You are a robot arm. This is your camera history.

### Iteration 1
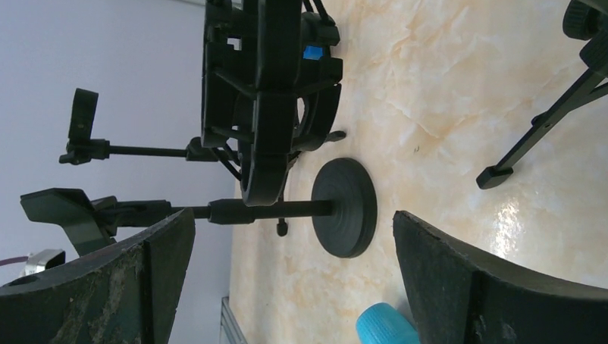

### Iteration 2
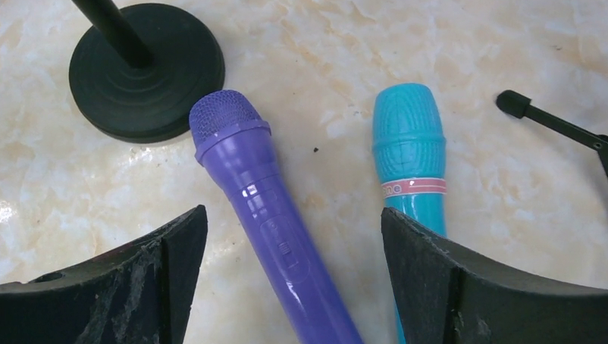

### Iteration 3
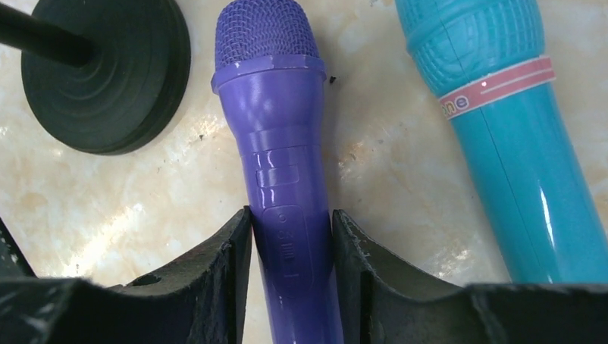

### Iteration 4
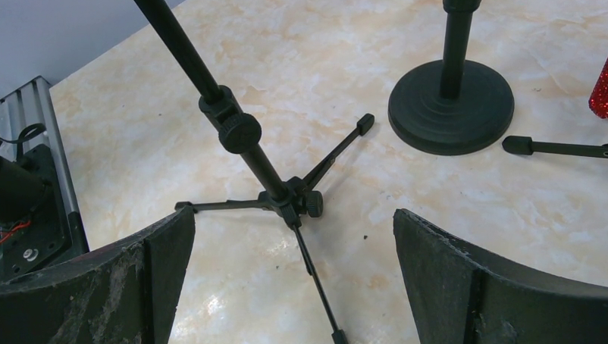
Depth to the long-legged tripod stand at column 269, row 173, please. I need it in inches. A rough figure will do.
That's 9 inches.
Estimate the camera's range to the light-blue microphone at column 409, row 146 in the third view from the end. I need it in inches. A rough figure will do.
It's about 8 inches away.
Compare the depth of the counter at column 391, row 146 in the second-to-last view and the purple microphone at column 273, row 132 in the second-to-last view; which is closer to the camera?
The purple microphone is closer.
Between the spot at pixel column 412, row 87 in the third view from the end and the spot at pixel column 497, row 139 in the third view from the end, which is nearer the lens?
The spot at pixel column 412, row 87 in the third view from the end is in front.
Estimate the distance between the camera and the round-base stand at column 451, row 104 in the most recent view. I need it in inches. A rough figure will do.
About 12 inches.
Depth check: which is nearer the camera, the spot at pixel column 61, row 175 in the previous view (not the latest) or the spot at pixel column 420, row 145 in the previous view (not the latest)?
The spot at pixel column 420, row 145 in the previous view (not the latest) is nearer the lens.
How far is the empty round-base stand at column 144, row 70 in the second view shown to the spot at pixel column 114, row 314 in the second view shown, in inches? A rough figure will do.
I get 8 inches.
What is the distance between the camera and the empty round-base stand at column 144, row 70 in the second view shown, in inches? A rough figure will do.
9 inches.
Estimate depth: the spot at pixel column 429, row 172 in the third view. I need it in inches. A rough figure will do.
The camera is 6 inches from the spot at pixel column 429, row 172 in the third view.
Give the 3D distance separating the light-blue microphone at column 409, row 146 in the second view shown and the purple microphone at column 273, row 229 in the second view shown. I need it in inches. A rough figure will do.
Best guess: 4 inches.
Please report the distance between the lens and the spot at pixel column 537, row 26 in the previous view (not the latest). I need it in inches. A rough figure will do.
Somewhere near 4 inches.
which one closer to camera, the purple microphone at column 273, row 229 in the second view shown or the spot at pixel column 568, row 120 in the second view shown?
It's the purple microphone at column 273, row 229 in the second view shown.
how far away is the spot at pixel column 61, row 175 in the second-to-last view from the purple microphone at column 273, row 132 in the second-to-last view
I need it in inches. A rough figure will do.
Roughly 7 inches.
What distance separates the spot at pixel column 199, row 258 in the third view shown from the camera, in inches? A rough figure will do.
About 3 inches.
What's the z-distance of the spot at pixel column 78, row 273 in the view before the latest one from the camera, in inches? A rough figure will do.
I'd say 8 inches.
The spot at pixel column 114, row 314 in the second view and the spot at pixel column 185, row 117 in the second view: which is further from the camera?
The more distant is the spot at pixel column 185, row 117 in the second view.
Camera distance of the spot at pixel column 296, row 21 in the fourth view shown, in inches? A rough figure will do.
About 18 inches from the camera.
